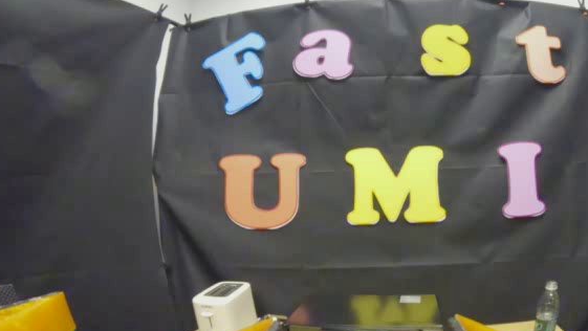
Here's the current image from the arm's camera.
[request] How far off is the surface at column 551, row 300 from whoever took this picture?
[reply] 57.5 cm
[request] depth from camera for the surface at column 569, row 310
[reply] 78.4 cm
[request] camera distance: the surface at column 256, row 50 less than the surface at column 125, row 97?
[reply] No
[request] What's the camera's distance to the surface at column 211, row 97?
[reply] 129.8 cm
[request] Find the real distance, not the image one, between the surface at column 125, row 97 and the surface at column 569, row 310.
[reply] 186.1 cm
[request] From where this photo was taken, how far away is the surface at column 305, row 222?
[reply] 118.4 cm
